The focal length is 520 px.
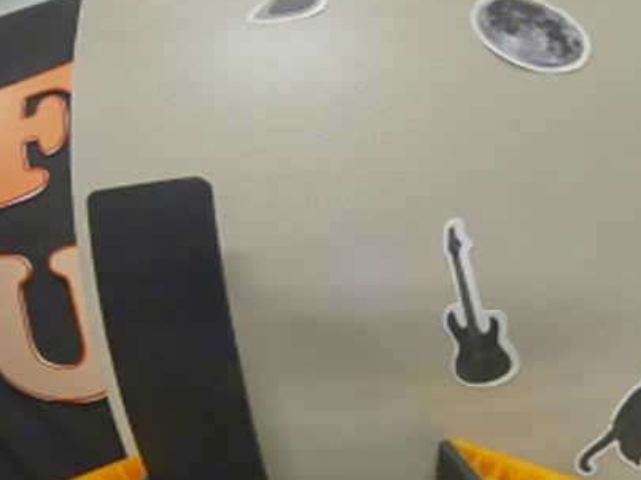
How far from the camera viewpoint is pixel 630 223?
164mm

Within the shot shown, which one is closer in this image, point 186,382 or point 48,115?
point 186,382

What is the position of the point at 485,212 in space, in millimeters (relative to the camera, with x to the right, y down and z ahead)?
(56, -11, 164)

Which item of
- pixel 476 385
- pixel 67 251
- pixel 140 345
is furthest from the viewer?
pixel 67 251

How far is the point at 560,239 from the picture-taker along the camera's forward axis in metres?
0.163

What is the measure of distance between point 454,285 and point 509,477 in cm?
7.1

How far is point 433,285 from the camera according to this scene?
0.161 m

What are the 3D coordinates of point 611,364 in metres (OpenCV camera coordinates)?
(0.106, 0.050, 0.158)

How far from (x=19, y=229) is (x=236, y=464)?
0.742m

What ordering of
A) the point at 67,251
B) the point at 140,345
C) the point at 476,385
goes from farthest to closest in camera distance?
the point at 67,251
the point at 476,385
the point at 140,345

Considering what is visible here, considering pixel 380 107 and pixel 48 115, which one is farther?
pixel 48 115

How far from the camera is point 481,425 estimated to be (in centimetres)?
15.6

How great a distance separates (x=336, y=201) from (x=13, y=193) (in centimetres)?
74.0

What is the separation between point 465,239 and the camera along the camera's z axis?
0.163 metres

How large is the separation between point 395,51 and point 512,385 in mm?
139

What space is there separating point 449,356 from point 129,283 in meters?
0.103

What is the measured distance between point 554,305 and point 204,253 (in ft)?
0.387

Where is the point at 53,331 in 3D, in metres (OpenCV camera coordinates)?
(-0.403, 0.154, 0.679)

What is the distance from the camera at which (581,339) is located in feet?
0.520

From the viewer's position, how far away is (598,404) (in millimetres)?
156

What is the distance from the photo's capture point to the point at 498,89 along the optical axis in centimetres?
17.0

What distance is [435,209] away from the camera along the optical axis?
0.164 metres

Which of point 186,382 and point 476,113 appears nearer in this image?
point 186,382
